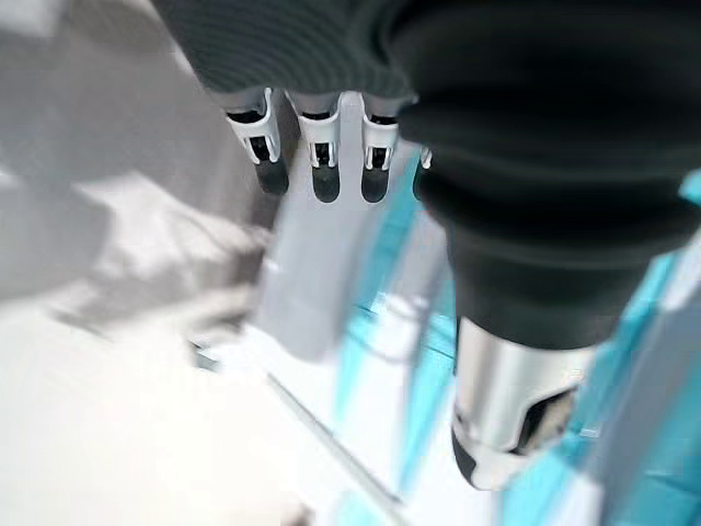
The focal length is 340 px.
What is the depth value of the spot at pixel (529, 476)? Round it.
0.26 metres or so.
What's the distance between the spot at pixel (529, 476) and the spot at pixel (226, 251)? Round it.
The distance is about 0.60 metres.
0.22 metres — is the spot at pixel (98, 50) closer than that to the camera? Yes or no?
no
